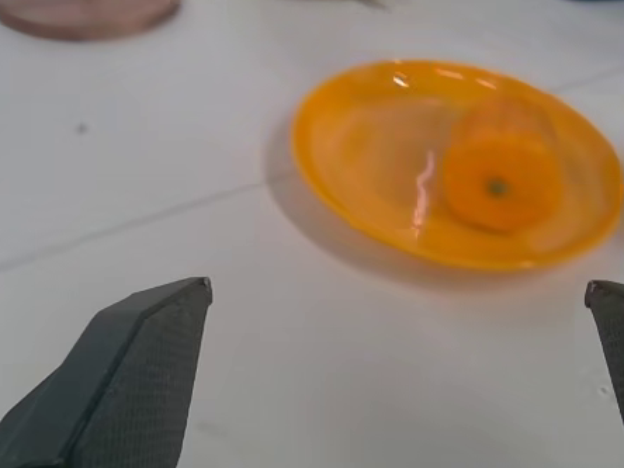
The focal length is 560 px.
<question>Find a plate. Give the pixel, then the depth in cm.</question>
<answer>364,196, 30.2 centimeters</answer>
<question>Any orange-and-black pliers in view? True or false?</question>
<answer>false</answer>
